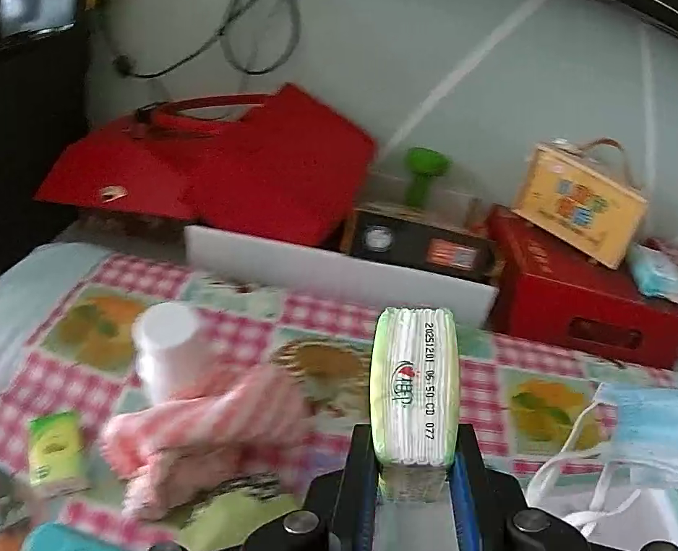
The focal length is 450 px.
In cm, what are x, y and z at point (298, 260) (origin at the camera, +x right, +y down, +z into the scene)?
(-4.9, -1.8, 54.0)

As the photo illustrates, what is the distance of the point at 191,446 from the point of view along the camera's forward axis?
27.2 centimetres

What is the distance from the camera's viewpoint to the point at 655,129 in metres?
0.626

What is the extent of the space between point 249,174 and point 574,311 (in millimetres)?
469

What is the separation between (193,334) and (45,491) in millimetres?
184

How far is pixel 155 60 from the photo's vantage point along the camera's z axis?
28.34 inches

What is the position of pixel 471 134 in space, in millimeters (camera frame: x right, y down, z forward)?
(221, -248, 718)

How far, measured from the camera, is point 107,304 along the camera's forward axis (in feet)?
1.456

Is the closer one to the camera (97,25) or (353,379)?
(353,379)

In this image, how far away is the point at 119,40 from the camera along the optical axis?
701 millimetres

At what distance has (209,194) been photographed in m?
0.535

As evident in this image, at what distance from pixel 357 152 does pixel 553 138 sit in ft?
1.142

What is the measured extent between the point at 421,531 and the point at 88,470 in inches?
10.52

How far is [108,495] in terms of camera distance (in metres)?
0.278

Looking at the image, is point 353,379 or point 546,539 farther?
point 353,379

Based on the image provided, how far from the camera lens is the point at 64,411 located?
0.330 m
